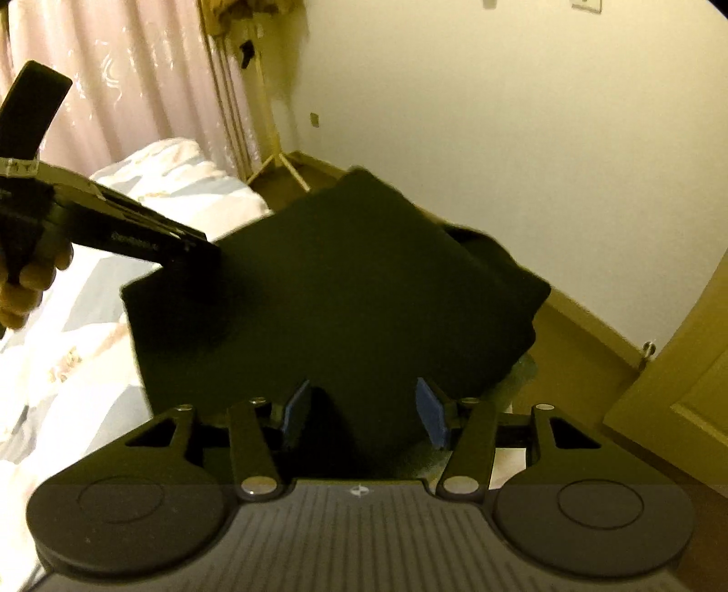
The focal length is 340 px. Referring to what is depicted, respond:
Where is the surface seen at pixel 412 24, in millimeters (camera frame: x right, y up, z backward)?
(178, 1009, -880)

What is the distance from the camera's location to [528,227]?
1057mm

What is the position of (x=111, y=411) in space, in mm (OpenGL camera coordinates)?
(-279, -113, -292)

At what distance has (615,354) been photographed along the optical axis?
3.030ft

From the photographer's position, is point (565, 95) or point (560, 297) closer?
point (565, 95)

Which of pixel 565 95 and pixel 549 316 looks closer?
pixel 565 95

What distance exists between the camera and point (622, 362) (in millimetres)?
897

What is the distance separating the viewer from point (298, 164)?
79.52 inches

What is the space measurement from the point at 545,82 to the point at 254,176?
1.61 meters

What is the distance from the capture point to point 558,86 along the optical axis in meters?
0.67

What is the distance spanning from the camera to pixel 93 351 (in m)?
0.37

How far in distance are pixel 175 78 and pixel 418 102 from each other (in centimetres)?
122.7

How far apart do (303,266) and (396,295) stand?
0.07 m

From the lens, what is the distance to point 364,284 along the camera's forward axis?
20.4 cm

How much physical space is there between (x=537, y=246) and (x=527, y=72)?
59.3 centimetres

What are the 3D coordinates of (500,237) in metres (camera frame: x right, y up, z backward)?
(0.519, 0.273, -1.188)

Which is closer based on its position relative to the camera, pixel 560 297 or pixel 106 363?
pixel 106 363

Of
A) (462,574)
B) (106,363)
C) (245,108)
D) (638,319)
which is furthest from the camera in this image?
(245,108)

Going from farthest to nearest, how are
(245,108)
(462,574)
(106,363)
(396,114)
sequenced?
(245,108) → (396,114) → (106,363) → (462,574)

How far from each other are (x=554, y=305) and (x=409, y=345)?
1.13m

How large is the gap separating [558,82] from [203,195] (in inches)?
36.75

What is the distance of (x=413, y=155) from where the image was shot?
1.30 meters

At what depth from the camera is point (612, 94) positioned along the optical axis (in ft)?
1.83
